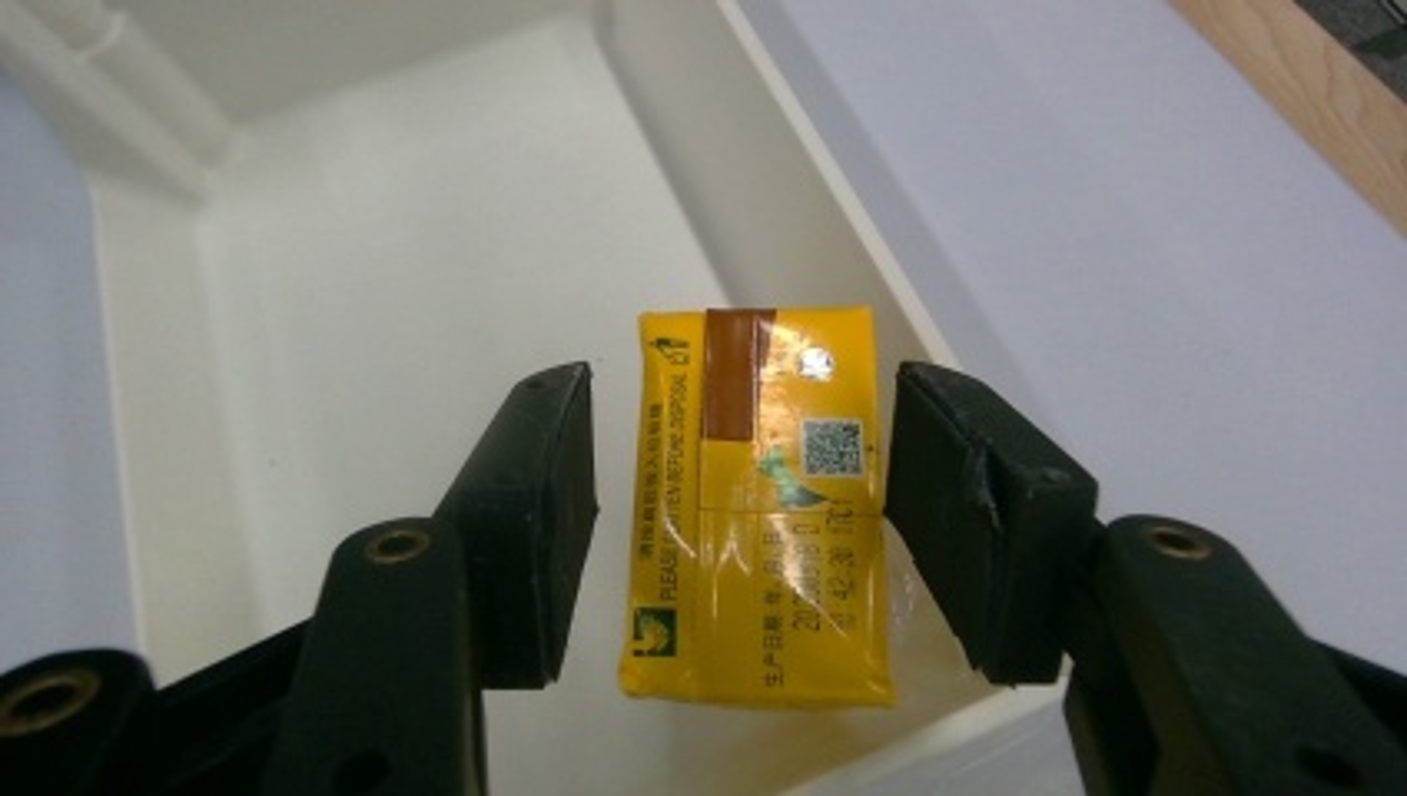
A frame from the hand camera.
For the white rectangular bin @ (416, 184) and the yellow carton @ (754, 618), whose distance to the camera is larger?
The white rectangular bin is deeper.
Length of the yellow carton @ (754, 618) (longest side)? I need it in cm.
Estimated 6.1 cm.
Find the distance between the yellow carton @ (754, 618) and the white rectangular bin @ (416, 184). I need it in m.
Roughly 0.228 m.
